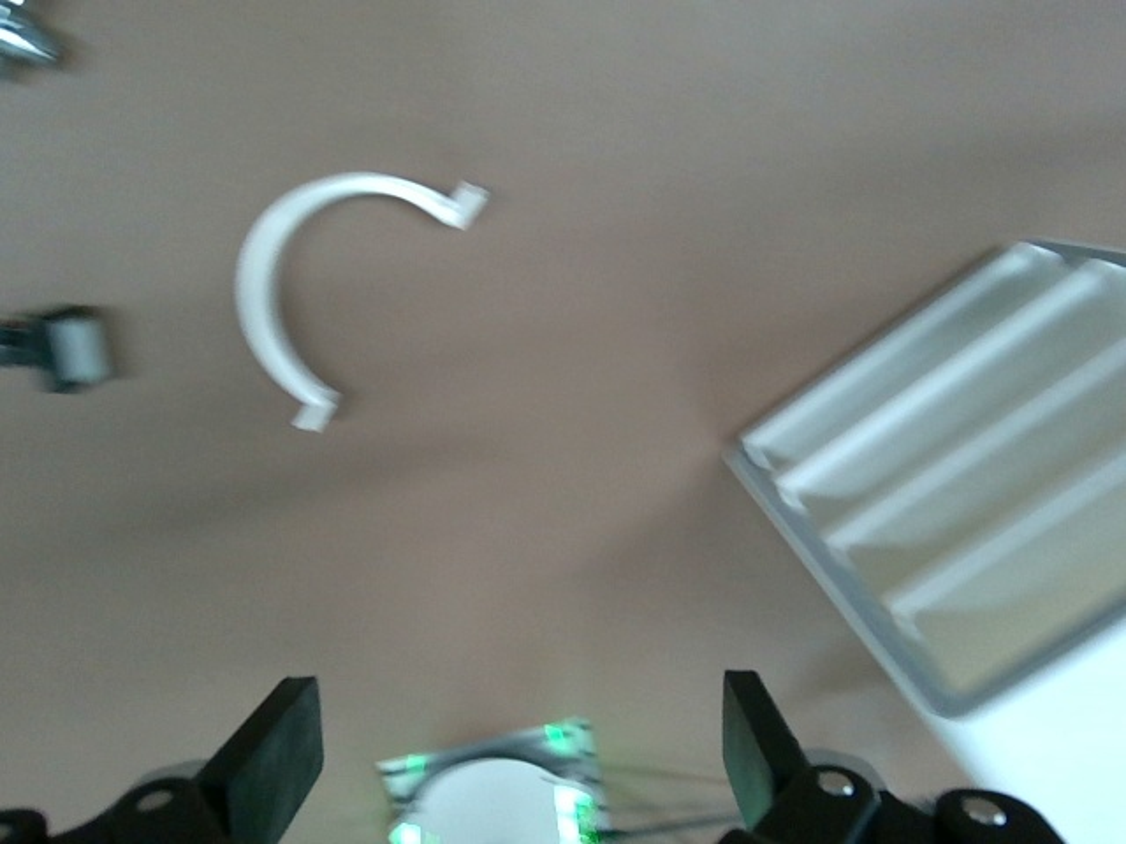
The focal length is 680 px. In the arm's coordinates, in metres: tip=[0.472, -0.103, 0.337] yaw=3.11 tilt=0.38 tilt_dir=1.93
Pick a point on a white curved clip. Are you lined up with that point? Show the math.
White curved clip: pixel (255, 280)
Spot straight below the gripper: (477, 313)
Offset right in the image ≈ -0.138 m
Offset up in the image ≈ 0.033 m
Image right, in the arm's axes = (cos(yaw), sin(yaw)) = (cos(3.11), sin(3.11)) = (-1.000, 0.032)
Image up, in the arm's axes = (-sin(yaw), cos(yaw)) = (-0.032, -1.000)
Move = offset right · image right + offset up · image up = -0.138 · (-1.000, 0.032) + 0.033 · (-0.032, -1.000) = (0.137, -0.037) m
Target = tip + move = (0.472, -0.103) + (0.137, -0.037) = (0.609, -0.140) m
Distance to move = √(0.137² + (-0.037)²) = 0.142 m
Lined up (within 0.02 m)? 0.142 ≥ 0.02, so no
